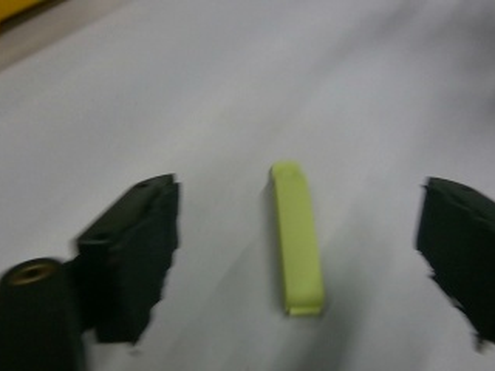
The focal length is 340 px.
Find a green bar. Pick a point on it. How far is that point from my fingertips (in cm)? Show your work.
Where the fingertips would meet: at (296, 207), depth ≈ 11.4 cm
Green bar: at (297, 235), depth ≈ 12.5 cm
Ahead = object depth − fingertip depth = 12.5 − 11.4 = 1.1 cm
Right of the fingertips ≈ 0.2 cm
Down from the fingertips ≈ 1.1 cm
Distance = √(ahead² + right² + down²) = √(1.1² + 0.2² + 1.1²) = 1.6 cm
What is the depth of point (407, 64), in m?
0.206
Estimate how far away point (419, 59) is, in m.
0.210
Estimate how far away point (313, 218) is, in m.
0.129
